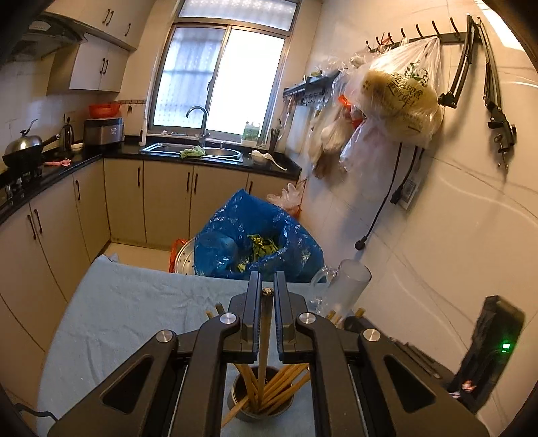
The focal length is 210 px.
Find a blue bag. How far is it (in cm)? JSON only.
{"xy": [223, 243], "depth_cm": 71.5}
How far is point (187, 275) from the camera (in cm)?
48.1
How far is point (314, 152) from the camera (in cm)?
93.2
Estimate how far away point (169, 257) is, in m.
1.474
